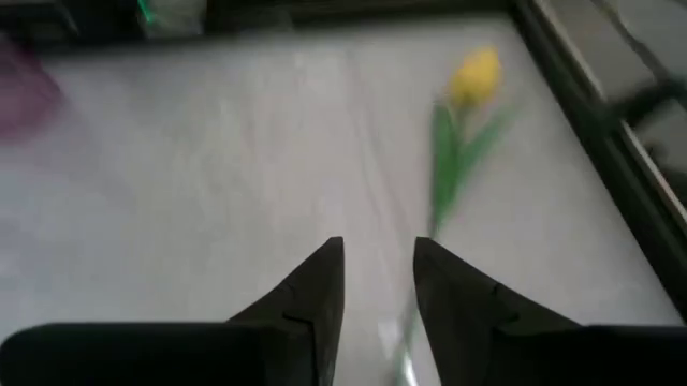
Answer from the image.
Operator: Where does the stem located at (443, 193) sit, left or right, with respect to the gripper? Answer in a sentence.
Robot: In this image, the stem located at (443, 193) sits on the gripper's right.
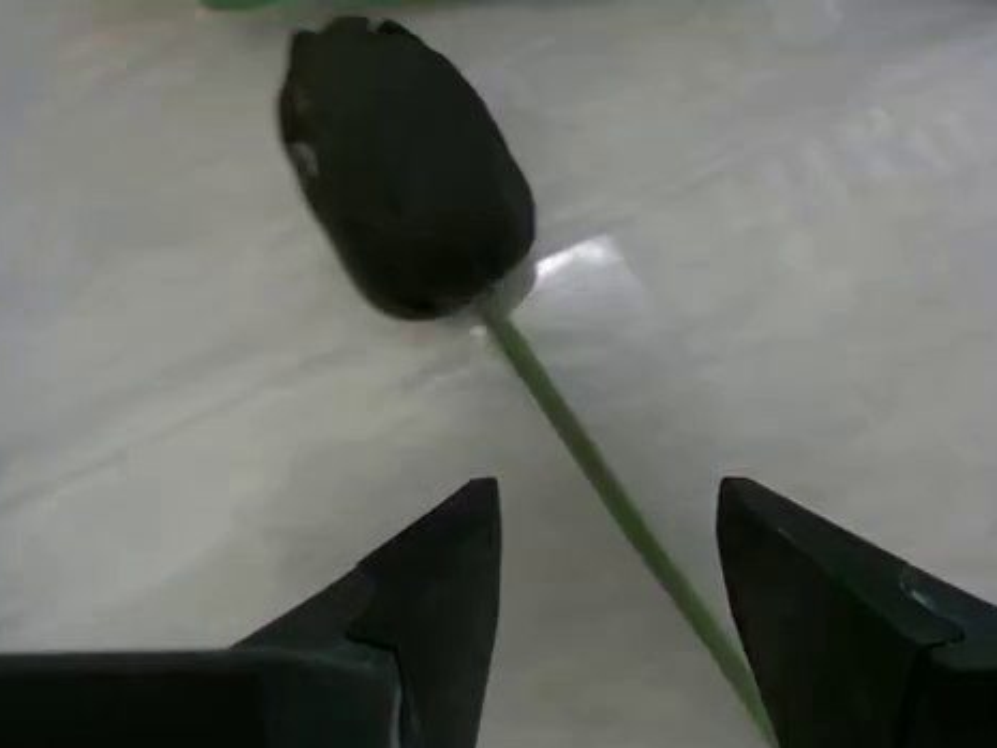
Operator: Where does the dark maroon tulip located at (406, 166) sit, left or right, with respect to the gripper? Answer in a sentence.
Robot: In this image, the dark maroon tulip located at (406, 166) sits on the gripper's left.
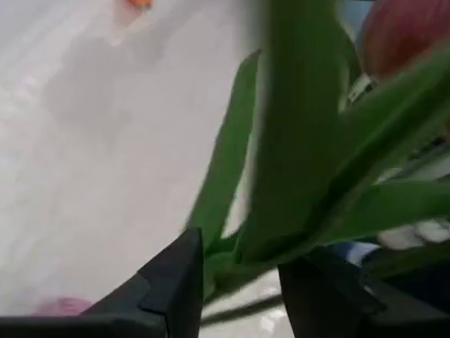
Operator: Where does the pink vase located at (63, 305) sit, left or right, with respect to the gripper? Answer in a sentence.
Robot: In this image, the pink vase located at (63, 305) sits on the gripper's left.
